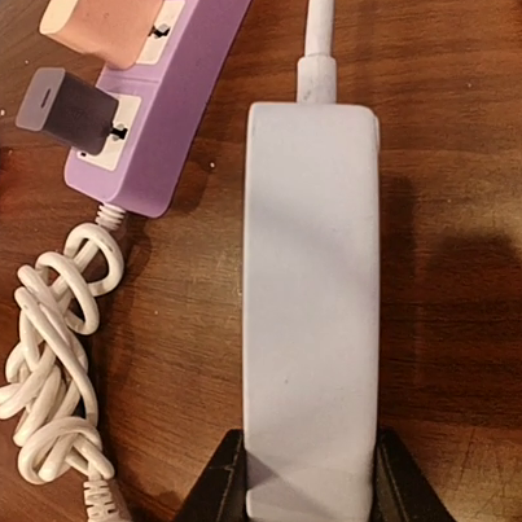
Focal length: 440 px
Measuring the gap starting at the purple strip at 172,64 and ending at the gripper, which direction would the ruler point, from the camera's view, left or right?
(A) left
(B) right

B

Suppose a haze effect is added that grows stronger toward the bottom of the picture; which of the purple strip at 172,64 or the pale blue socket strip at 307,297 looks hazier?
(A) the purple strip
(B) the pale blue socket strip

B

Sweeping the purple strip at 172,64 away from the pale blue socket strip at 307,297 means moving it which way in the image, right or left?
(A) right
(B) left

B

